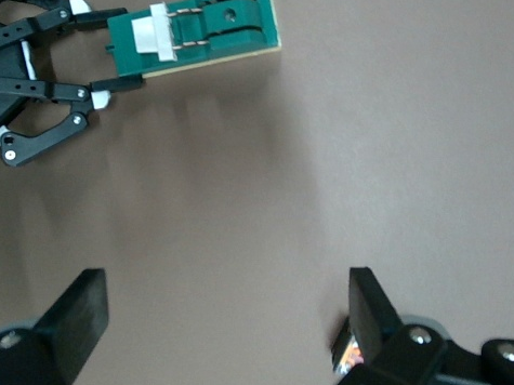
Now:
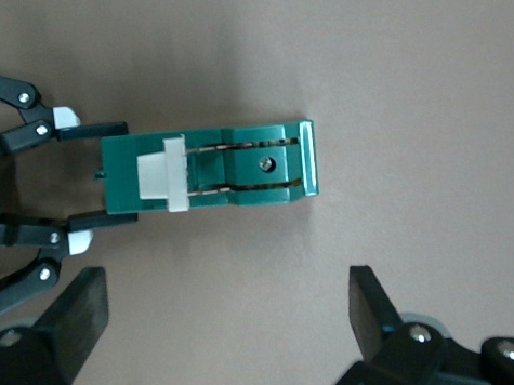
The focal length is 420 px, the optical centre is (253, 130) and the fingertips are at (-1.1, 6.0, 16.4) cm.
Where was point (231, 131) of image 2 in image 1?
out of view
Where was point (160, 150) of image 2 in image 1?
[148, 15]
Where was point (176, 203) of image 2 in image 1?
[165, 54]
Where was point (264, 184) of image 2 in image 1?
[229, 29]
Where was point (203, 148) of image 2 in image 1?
[181, 10]
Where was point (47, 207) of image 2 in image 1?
[75, 79]
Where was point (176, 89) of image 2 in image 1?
out of view
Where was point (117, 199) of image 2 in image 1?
[124, 63]
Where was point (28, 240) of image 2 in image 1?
[62, 94]
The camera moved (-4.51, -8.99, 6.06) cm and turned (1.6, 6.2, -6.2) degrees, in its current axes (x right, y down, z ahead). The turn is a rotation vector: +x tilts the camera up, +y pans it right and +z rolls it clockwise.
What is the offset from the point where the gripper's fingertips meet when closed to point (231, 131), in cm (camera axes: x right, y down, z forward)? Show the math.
Same point in image 1: out of view, so can't triangulate
Depth ≈ 22.1 cm
Right of the camera = (x - centre x) · depth / focal length = (231 - 253) · 22.1 / 420 = -1.2 cm
Down from the camera = (y - centre y) · depth / focal length = (131 - 130) · 22.1 / 420 = 0.1 cm
Offset = (right, down, depth) - fingertips = (-1.2, 0.1, 22.1) - (-1.1, 6.0, 16.4) = (-0.1, -5.9, 5.7) cm
Is that point where the fingertips would close? no
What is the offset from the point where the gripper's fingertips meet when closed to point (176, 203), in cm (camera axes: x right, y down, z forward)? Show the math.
Same point in image 1: (165, 54)
Lens distortion: small
Corrected for the turn = (165, 54) rotated by (-1.6, -6.2, 6.2) degrees = (125, 52)
Shift in y = 52 - 203 = -151 px
Pixels from centre = 52 - 130 = -78 px
Depth = (focal length · move down - pixels from centre · move ahead) / shift = (420 · (-8.99) - (-78) · 6.06) / (-151) = (-3775.8 - (-472.68)) / (-151) = -3303.12 / (-151) = 21.9 cm
Right of the camera = (x - centre x) · depth / focal length = (176 - 253) · 21.9 / 420 = -4.0 cm
Down from the camera = (y - centre y) · depth / focal length = (203 - 130) · 21.9 / 420 = 3.8 cm
Offset = (right, down, depth) - fingertips = (-4.0, 3.8, 21.9) - (-1.1, 6.0, 16.4) = (-2.9, -2.2, 5.5) cm
Is that point where the fingertips would close? no
